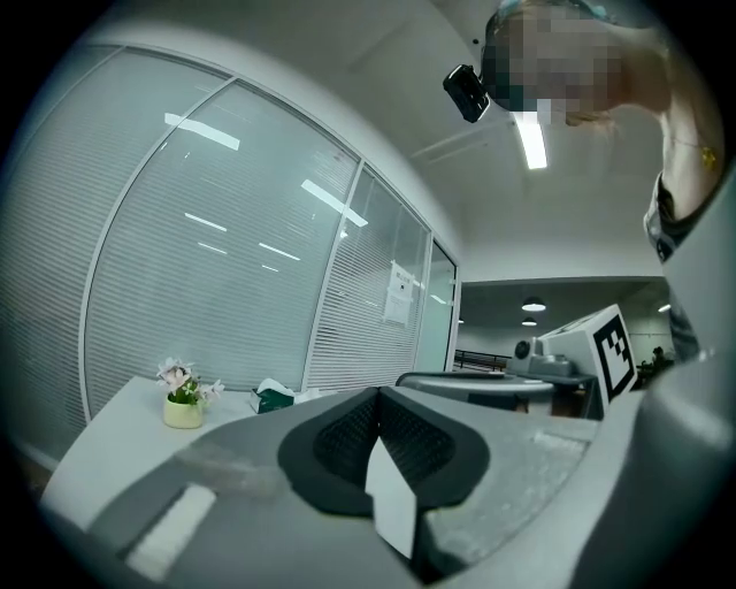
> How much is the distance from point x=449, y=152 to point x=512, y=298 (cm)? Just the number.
346.0
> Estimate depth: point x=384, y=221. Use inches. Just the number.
51.4
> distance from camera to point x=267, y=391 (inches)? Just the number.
21.8
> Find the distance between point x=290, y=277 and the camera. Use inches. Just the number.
32.0
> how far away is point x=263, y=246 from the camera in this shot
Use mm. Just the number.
717
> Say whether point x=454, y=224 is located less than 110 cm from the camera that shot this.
No
